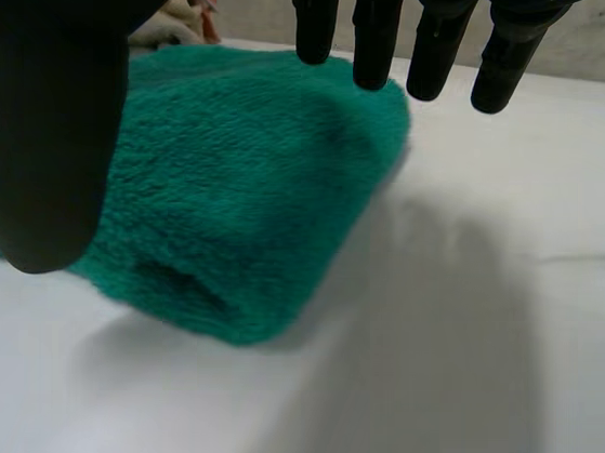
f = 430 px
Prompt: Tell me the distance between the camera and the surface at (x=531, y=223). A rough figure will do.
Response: 198 millimetres

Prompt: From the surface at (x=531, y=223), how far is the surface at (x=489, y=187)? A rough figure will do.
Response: 36 millimetres

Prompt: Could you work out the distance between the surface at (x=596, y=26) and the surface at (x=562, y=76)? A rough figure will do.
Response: 65 millimetres

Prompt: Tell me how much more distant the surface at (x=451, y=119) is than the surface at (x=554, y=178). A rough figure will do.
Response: 94 millimetres

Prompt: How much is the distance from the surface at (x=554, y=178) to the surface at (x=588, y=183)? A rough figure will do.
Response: 18 millimetres

